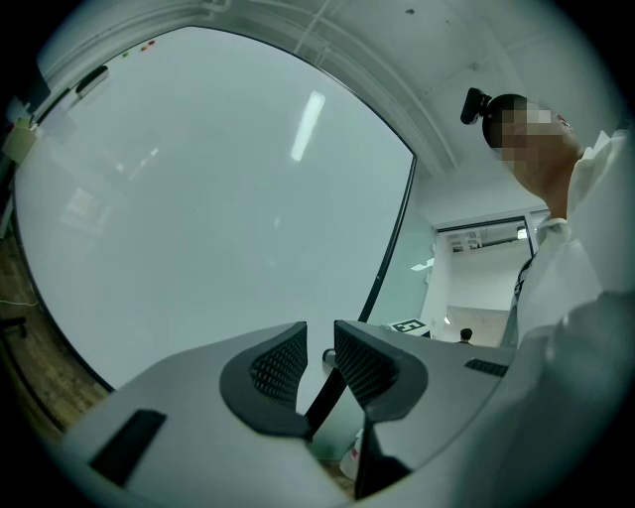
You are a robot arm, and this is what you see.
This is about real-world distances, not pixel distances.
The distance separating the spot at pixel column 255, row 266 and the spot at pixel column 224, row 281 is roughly 5.2 cm.
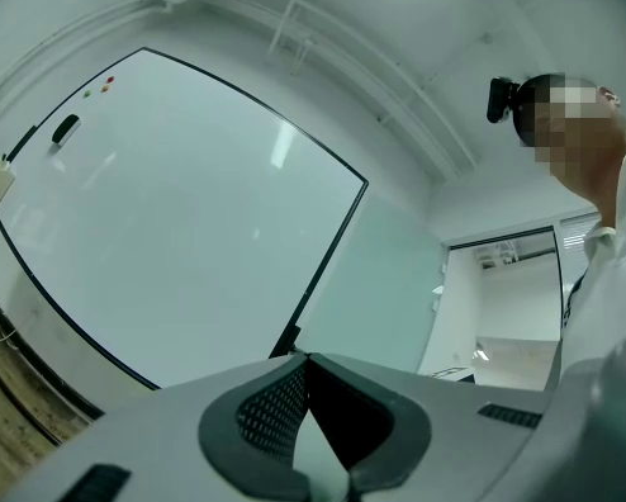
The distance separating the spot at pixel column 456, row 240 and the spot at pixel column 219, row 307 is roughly 194.9 cm.
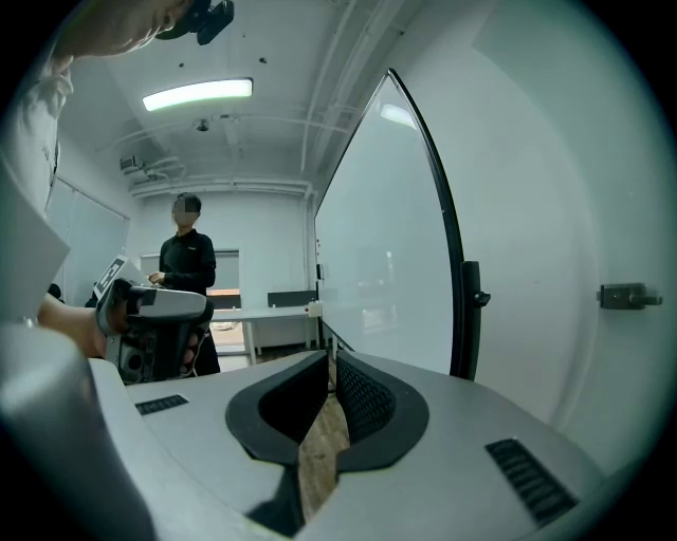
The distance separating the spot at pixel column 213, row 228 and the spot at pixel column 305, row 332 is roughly 245.8 cm.
